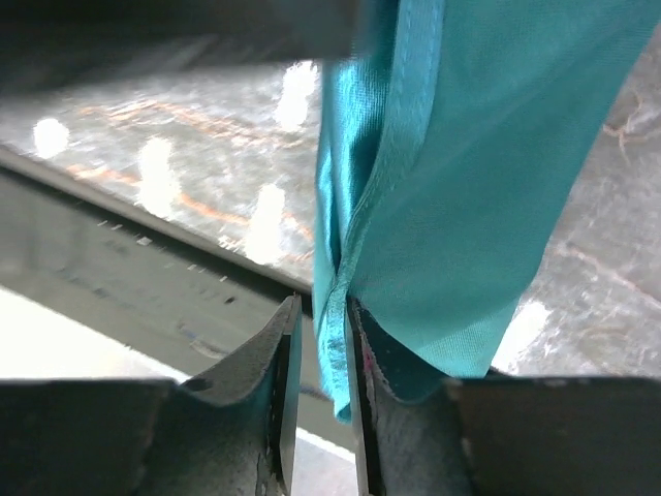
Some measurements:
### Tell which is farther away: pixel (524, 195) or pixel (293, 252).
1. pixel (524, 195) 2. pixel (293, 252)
2

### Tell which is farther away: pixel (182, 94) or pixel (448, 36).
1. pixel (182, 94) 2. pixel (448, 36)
1

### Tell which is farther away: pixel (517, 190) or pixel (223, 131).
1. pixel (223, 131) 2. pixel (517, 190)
1

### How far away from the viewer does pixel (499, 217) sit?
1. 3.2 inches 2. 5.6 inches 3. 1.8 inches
2

